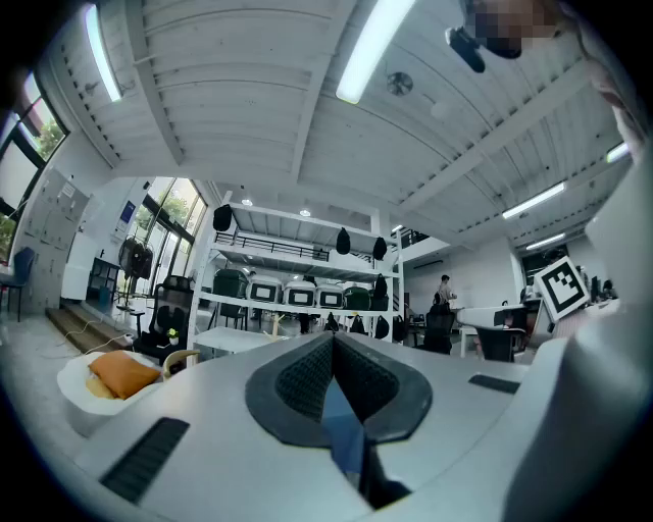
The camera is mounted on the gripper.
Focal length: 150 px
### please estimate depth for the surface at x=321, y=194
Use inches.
86.9 inches

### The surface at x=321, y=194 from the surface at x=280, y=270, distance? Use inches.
50.4 inches

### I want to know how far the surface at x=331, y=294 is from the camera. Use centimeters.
150.3 centimeters

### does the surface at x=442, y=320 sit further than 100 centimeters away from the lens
yes

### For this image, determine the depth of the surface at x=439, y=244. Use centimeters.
363.0 centimeters

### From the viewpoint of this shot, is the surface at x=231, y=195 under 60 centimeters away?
no

